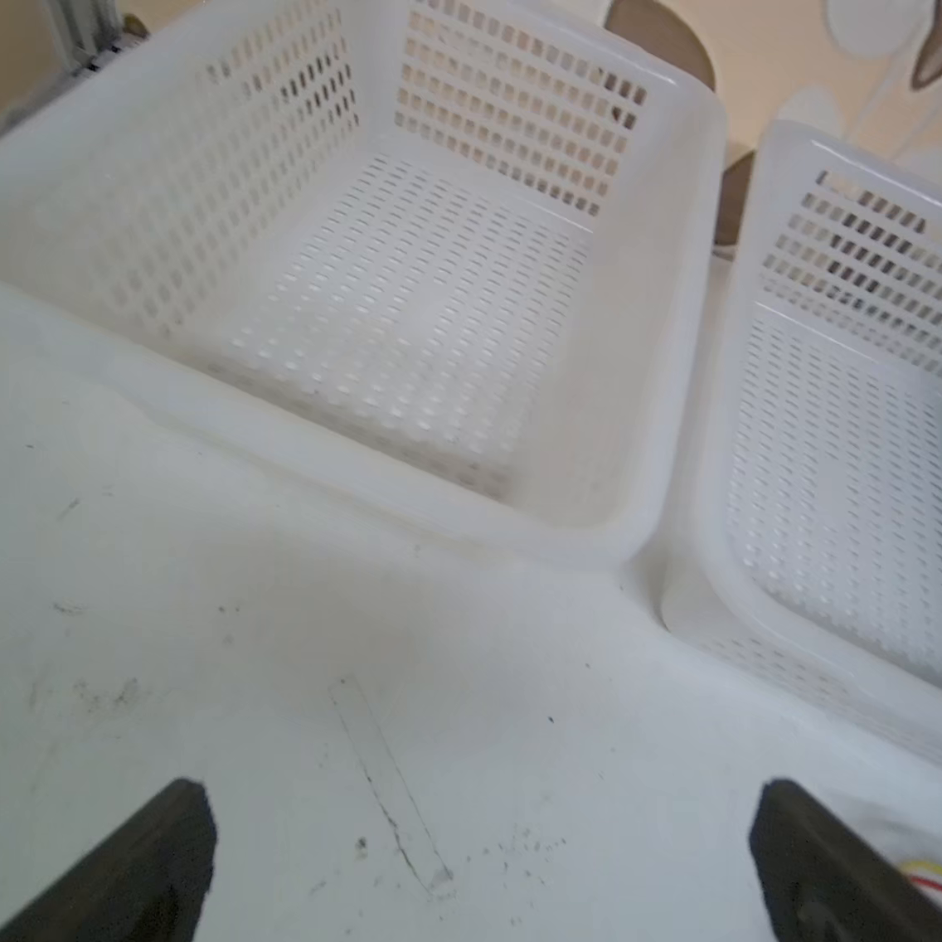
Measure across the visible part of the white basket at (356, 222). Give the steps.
True size ≈ 26.5 cm
Opposite edges: (69, 94), (692, 351)
Size in the image = √((692 − 69)² + (351 − 94)²) = 674 px
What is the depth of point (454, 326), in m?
0.34
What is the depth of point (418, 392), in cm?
31.7
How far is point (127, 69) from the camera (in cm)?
23.1
